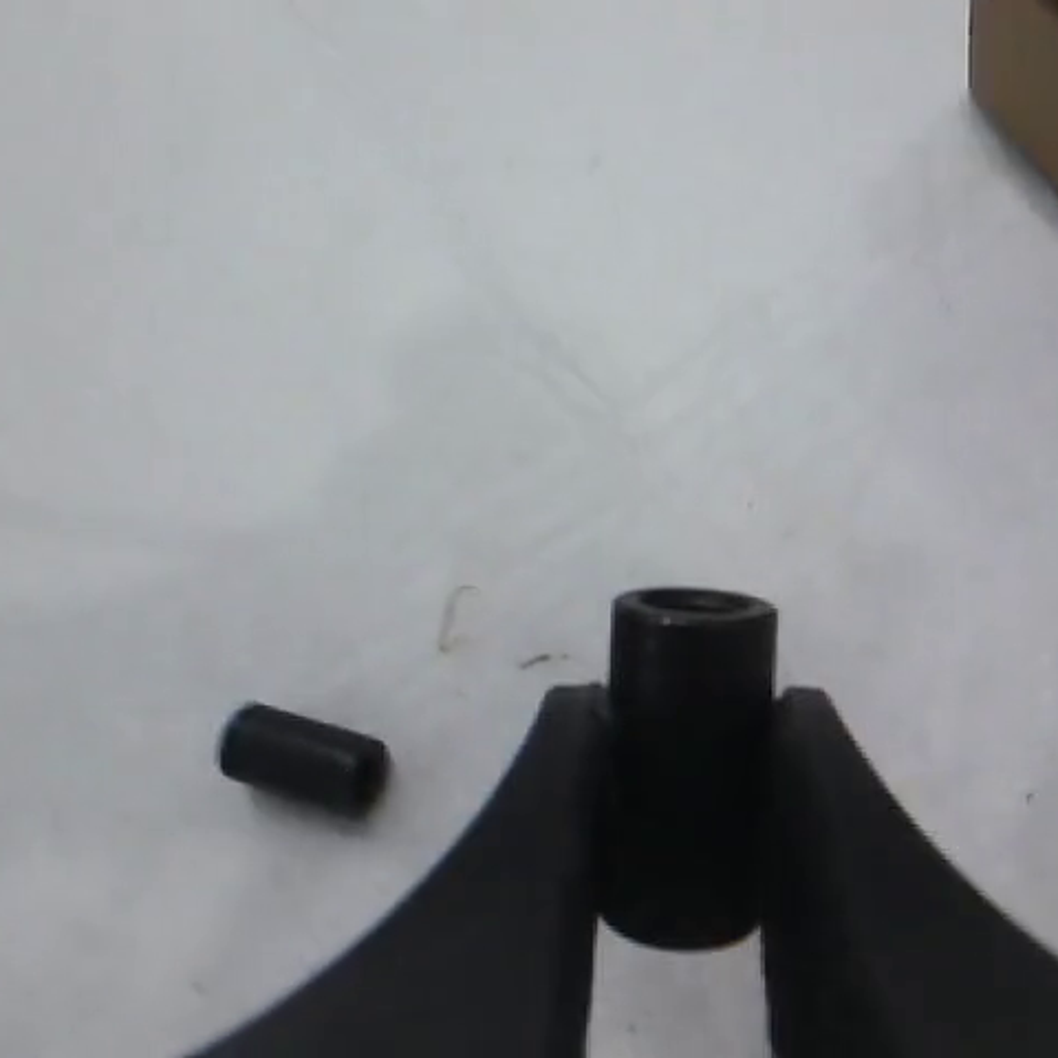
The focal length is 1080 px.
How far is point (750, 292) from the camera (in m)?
0.25
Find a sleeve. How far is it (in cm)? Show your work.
Location: (688, 792)
Edge pixels: (675, 949), (697, 588)
Span in the image = √((697 − 675)² + (949 − 588)²) = 362 px
Physical span ≈ 3.8 cm
Distance from the camera = focal length × physical span / span in the image = 1080 × 3.8 / 362 = 11.3 cm
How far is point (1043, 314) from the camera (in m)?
0.23
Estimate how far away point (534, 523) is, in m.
0.24
